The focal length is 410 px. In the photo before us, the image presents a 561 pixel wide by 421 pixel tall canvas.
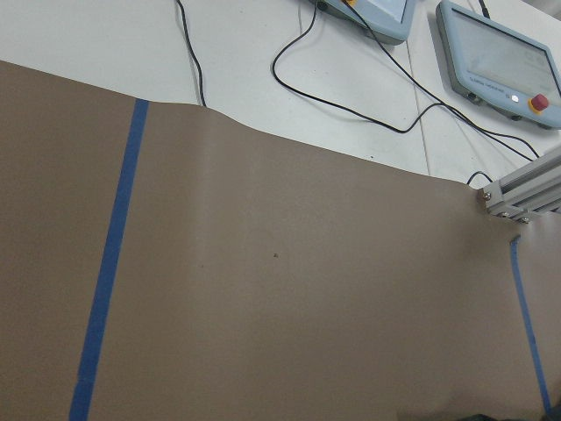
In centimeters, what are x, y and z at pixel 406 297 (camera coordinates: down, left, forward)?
(7.5, -11.1, 36.0)

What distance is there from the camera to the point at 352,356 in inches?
12.47

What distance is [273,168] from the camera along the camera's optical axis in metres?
0.357

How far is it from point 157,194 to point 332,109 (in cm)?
34.0

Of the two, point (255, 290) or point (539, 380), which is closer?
point (255, 290)

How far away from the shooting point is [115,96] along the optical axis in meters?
0.323

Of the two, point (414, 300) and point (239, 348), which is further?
point (414, 300)

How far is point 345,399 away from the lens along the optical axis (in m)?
0.300

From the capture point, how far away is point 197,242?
303 mm

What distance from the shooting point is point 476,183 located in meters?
0.628

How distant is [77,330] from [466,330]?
1.053 ft

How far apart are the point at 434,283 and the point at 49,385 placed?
314 mm

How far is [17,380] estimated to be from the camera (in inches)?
8.95

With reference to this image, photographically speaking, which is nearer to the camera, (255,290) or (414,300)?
(255,290)

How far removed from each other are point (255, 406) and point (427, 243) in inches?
8.84

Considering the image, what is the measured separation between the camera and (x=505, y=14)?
2.954 feet

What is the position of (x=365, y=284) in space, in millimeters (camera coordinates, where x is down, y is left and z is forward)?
(61, -73, 348)

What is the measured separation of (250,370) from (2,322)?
0.155 m

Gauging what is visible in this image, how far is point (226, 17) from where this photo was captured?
55.9 cm

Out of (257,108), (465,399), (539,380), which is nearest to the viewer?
(465,399)

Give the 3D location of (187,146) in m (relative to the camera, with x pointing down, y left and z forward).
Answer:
(-0.053, 0.076, 0.330)

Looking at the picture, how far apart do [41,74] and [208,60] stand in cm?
24.6

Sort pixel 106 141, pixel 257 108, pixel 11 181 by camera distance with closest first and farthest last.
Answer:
pixel 11 181
pixel 106 141
pixel 257 108
